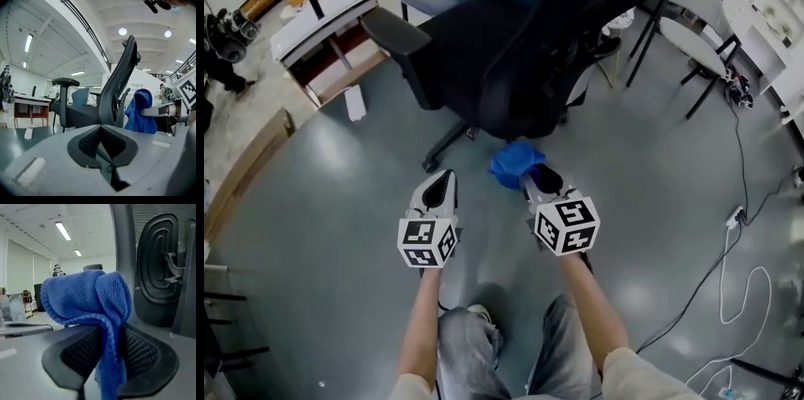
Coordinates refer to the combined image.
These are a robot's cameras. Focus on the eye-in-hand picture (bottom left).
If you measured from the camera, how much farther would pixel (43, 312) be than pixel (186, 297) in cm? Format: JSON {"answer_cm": 362.4}
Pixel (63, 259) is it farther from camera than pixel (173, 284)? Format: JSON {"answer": true}
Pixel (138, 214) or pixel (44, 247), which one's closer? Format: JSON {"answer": "pixel (138, 214)"}
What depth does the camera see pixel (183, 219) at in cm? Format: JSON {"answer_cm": 16.6}
